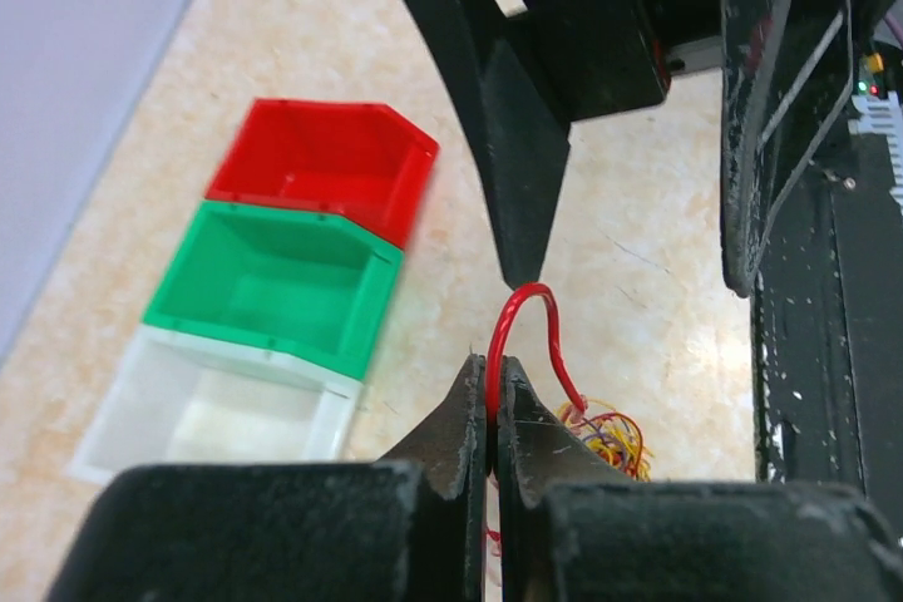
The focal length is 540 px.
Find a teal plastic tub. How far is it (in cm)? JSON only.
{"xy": [280, 279], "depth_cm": 52.4}
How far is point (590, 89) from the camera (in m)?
0.199
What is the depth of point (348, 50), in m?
0.648
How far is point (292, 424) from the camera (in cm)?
46.2
